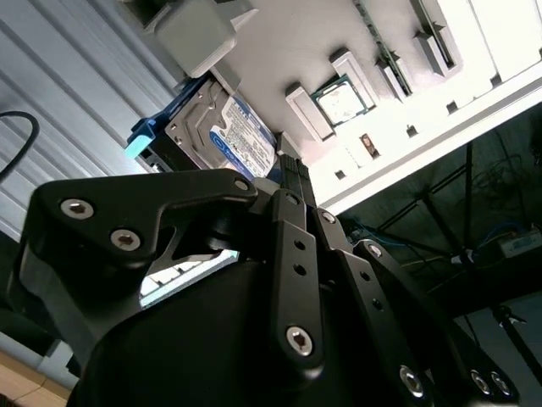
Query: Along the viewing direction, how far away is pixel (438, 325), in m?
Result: 0.091 m
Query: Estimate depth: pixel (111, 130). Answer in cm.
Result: 33.3 cm
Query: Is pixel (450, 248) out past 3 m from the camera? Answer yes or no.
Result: no
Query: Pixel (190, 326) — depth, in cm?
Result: 6.6 cm
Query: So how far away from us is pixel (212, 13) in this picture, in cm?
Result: 14.7 cm
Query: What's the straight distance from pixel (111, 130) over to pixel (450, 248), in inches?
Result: 57.0 in
